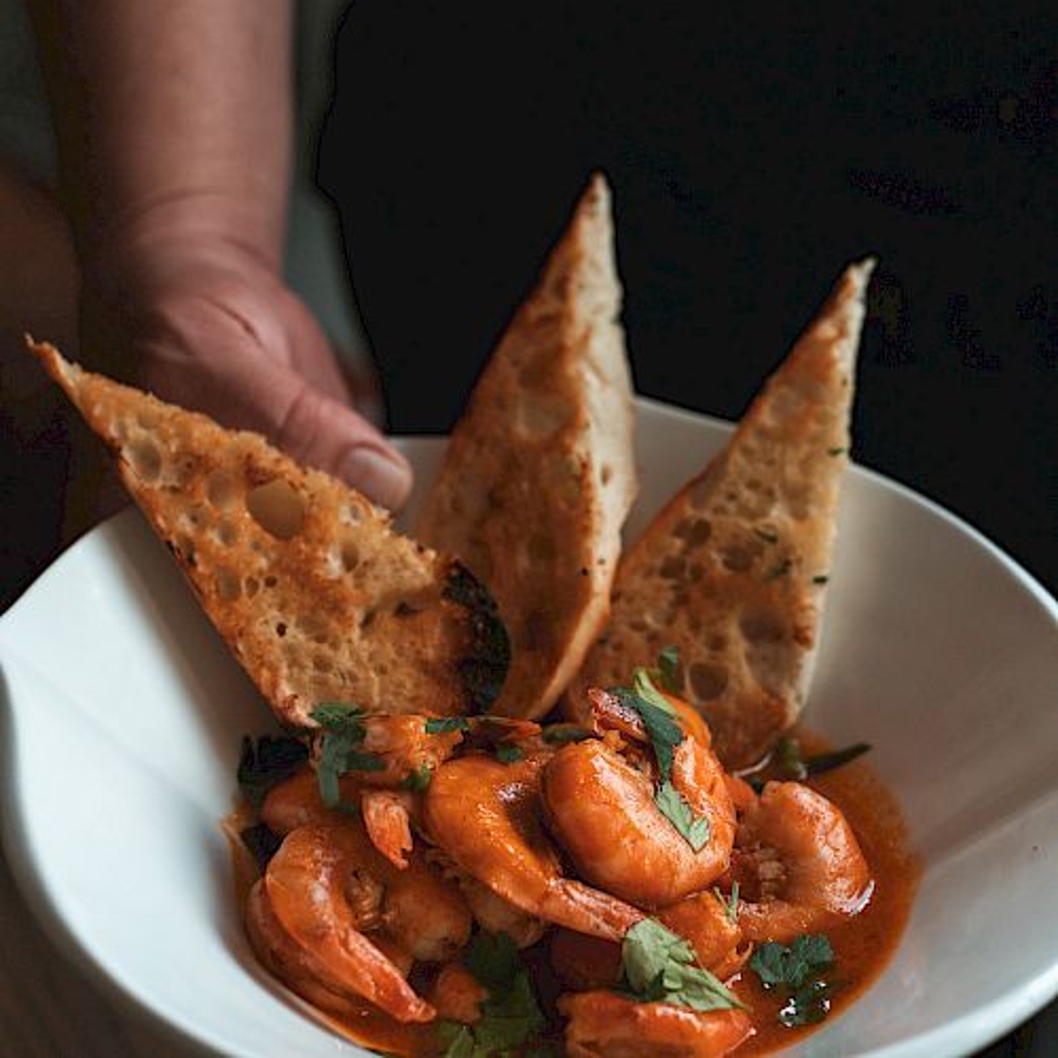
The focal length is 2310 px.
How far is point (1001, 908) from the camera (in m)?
0.480
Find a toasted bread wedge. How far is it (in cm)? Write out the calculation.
Position in the image: (549, 464)
Edge pixels: (515, 714), (595, 176)
Span in the image = √((595 − 515)² + (714 − 176)²) = 544 px
Physical span ≈ 13.8 cm
Distance = focal length × physical span / span in the image = 2310 × 13.8 / 544 = 58.6 cm
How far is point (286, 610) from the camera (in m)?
0.540
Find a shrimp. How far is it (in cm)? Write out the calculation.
Position in the image: (350, 908)
Edge pixels: (261, 879), (449, 957)
Span in the image = √((449 − 261)² + (957 − 879)²) = 204 px
Physical span ≈ 4.1 cm
Distance = focal length × physical span / span in the image = 2310 × 4.1 / 204 = 46.4 cm
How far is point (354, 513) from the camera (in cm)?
54.8
